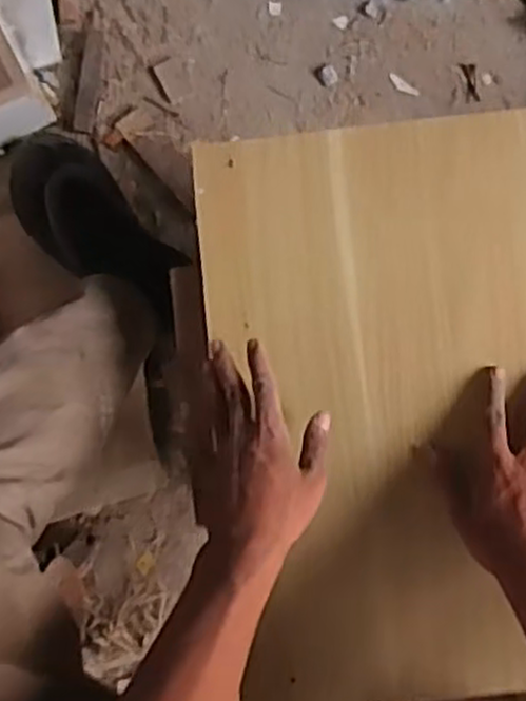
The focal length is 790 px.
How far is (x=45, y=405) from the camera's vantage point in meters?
0.660

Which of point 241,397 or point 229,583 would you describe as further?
point 241,397

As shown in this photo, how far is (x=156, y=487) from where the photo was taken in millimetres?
913

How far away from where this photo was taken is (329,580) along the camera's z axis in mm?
646

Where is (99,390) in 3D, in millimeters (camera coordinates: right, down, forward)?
(-133, 31, 694)

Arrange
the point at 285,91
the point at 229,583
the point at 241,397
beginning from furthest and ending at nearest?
the point at 285,91 > the point at 241,397 > the point at 229,583

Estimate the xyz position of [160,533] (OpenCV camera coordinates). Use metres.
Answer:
(-0.107, 0.200, 0.914)

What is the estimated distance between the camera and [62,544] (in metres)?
0.897

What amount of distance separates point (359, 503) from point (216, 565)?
0.157 m

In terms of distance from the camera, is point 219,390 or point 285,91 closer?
point 219,390

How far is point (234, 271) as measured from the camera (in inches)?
26.93

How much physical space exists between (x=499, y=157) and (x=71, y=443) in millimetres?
424

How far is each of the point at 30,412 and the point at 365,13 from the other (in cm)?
61.2

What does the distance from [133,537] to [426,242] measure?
0.474 m

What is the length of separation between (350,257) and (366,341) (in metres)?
0.073

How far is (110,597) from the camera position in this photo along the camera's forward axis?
0.909 meters

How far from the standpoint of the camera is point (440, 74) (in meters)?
0.905

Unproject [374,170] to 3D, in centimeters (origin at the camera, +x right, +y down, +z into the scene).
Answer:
(9.8, -15.6, 66.4)

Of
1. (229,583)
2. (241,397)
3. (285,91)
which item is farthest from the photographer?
(285,91)

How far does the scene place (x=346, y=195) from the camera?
66.9 cm

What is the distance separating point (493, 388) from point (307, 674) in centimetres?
27.3

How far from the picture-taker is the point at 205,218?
0.688 m
